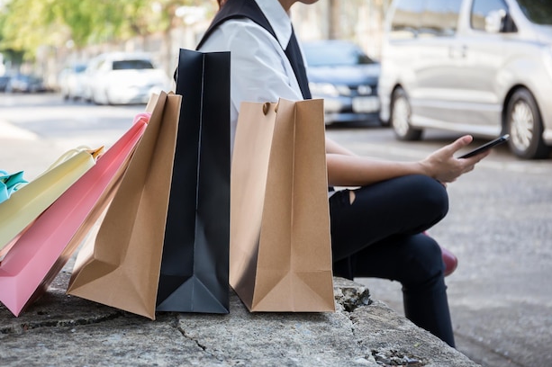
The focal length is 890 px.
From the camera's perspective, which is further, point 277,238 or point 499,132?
point 499,132

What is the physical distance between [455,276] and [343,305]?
2247 millimetres

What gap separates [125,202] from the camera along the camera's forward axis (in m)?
1.97

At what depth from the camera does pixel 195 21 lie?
1259 inches

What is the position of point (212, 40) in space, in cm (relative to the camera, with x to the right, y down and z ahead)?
(-17, -39, 240)

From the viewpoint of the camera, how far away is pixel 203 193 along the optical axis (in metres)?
2.07

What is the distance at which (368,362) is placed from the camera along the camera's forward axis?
187cm

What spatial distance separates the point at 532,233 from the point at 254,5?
3.35m

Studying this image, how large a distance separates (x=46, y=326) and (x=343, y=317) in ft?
2.31

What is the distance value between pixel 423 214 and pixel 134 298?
2.61ft

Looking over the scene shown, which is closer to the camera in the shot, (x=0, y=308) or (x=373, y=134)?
(x=0, y=308)

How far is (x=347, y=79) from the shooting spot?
526 inches

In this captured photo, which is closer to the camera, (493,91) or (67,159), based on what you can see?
(67,159)

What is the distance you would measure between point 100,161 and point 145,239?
22 cm

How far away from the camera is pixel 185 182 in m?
2.06

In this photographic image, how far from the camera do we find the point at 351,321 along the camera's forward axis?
2.17m

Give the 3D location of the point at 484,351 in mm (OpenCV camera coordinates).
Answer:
(760, 614, 3261)

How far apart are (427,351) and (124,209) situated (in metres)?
0.74

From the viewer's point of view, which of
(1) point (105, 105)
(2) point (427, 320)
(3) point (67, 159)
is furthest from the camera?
(1) point (105, 105)

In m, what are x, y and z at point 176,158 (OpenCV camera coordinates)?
(-0.23, -0.06, 2.06)

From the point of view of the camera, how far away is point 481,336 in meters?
3.44

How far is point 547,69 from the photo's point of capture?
829 centimetres

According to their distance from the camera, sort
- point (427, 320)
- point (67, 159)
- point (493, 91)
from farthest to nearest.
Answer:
point (493, 91)
point (427, 320)
point (67, 159)
